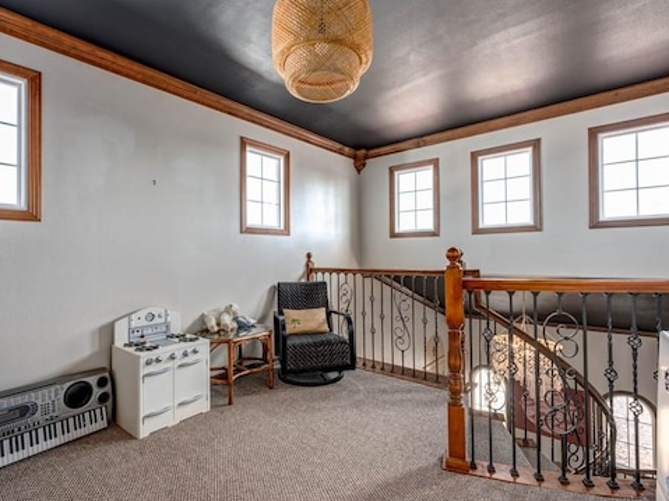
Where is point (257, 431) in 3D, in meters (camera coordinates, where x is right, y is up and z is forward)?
(-0.55, -1.28, 2.48)

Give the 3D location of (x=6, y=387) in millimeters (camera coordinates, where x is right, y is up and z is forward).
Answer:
(-2158, -899, 2174)

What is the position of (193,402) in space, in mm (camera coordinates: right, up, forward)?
(-1111, -1189, 2703)

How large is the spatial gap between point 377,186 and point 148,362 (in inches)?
160

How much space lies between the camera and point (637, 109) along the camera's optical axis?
3.77 meters

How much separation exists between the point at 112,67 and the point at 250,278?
2.28 metres

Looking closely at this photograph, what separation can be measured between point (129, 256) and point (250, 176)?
1.64 meters

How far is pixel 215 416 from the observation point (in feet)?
8.87

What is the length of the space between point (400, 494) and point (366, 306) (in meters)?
3.60

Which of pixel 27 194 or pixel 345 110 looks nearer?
pixel 27 194

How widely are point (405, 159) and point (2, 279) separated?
15.3ft

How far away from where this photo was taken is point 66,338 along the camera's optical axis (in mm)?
2450

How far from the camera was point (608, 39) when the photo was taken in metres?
2.90

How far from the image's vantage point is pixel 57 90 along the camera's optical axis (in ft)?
8.04

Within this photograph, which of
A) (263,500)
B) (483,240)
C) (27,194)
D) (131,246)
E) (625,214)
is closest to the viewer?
(263,500)

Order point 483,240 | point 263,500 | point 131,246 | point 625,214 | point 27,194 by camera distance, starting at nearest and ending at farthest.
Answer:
point 263,500 → point 27,194 → point 131,246 → point 625,214 → point 483,240

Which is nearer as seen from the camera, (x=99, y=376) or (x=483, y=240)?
(x=99, y=376)

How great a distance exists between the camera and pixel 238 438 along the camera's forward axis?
2378mm

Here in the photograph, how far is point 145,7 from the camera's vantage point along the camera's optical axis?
225cm

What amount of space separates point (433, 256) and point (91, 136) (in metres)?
4.12

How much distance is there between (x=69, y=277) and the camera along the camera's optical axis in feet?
8.15

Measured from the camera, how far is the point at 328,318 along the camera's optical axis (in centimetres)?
394
